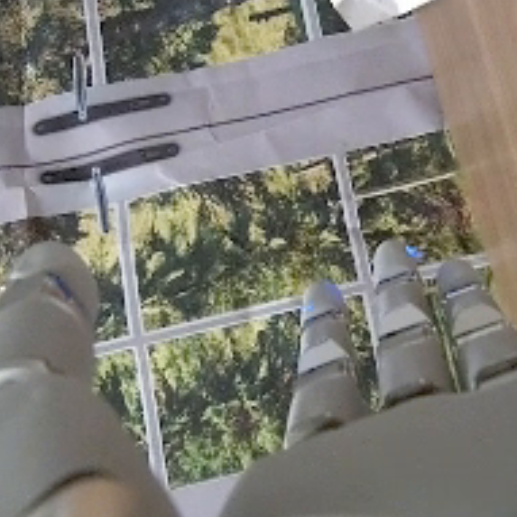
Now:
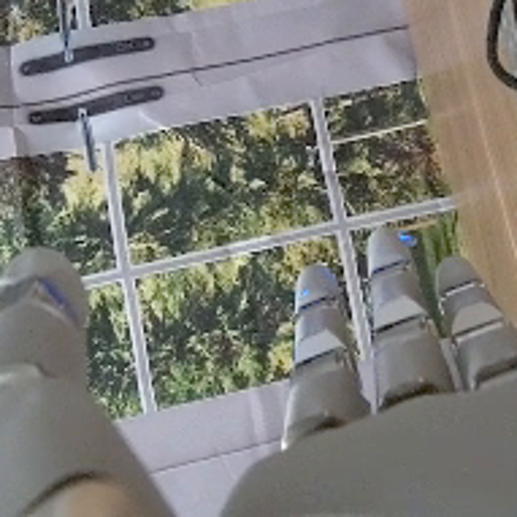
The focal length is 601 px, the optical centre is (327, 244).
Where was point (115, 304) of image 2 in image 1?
[126, 373]
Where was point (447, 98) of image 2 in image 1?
[479, 149]
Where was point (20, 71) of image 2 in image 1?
[33, 131]
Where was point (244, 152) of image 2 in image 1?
[264, 210]
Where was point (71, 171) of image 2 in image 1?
[83, 233]
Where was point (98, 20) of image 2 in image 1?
[114, 77]
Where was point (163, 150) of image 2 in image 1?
[179, 209]
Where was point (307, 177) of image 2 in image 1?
[329, 234]
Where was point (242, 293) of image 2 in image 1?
[261, 360]
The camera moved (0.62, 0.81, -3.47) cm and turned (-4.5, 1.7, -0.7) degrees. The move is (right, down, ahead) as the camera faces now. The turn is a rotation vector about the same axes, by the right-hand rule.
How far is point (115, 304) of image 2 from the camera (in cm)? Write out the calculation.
Match in image 1: (126, 373)
Lens distortion: small, but non-square pixels can throw off triangulation
Depth by eye ~ 53.9 cm
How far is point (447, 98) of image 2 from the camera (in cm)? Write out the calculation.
Match in image 1: (479, 149)
Lens distortion: small, but non-square pixels can throw off triangulation
Depth by eye ~ 47.3 cm
